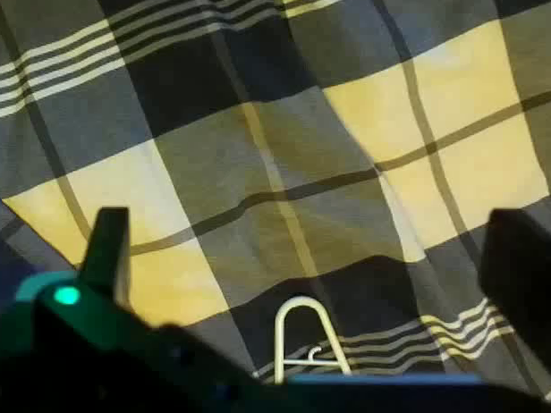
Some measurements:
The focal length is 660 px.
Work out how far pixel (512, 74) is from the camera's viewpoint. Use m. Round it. It's 0.54 m away.
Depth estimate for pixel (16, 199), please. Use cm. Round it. About 48 cm from the camera.
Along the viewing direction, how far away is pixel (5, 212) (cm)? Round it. 48 cm or so.
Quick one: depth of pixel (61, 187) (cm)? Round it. I'd say 48 cm.
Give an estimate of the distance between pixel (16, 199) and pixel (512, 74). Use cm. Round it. Estimated: 40 cm.
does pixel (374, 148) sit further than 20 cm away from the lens Yes.
